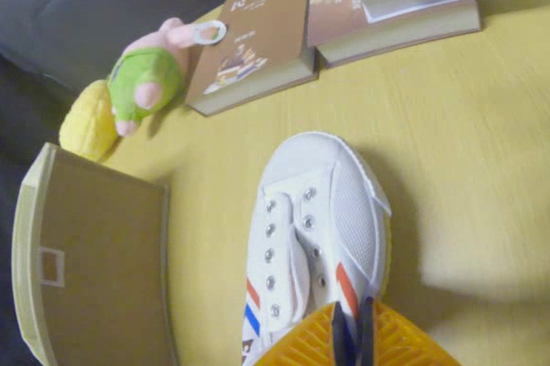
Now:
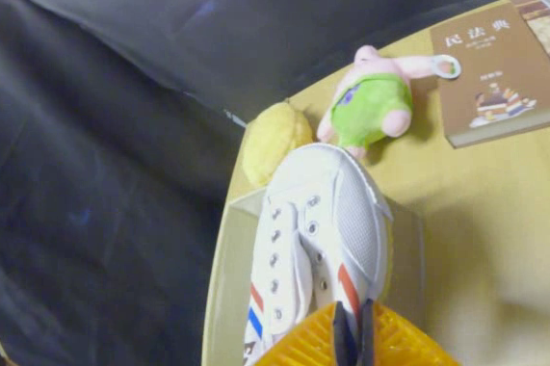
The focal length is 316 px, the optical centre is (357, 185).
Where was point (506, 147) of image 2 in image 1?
[244, 113]
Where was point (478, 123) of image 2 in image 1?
[211, 89]
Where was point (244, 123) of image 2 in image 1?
hidden
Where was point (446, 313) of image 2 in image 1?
[183, 291]
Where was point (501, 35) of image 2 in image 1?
out of view
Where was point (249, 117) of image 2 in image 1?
hidden
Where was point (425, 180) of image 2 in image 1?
[179, 152]
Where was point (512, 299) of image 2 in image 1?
[231, 282]
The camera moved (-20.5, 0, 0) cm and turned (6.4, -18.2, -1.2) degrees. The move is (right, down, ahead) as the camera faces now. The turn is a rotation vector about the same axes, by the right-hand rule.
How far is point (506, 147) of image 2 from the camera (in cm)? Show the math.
Same point in image 1: (244, 113)
Lens distortion: too large to triangulate
Depth by eye ≈ 37.2 cm
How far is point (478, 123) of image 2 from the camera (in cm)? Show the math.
Same point in image 1: (211, 89)
Lens distortion: too large to triangulate
Depth by eye ≈ 36.7 cm
